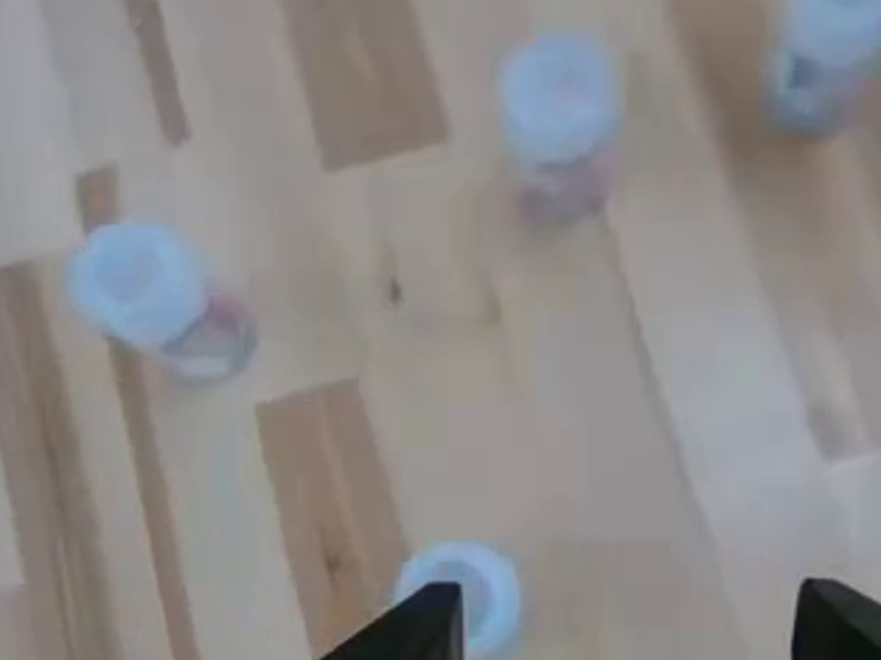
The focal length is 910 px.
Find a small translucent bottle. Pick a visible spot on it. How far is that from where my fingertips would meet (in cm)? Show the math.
Where the fingertips would meet: pixel (634, 624), depth ≈ 10.9 cm
Small translucent bottle: pixel (147, 293), depth ≈ 25.6 cm
Forward = object depth − fingertip depth = 25.6 − 10.9 = 14.7 cm
Right of the fingertips ≈ -12.3 cm
Down from the fingertips ≈ -6.8 cm
Total distance = √(forward² + right² + down²) = √(14.7² + (-12.3)² + (-6.8)²) = 20.3 cm
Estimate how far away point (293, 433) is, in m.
0.31
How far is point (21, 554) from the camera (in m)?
0.30
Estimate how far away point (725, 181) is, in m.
0.32
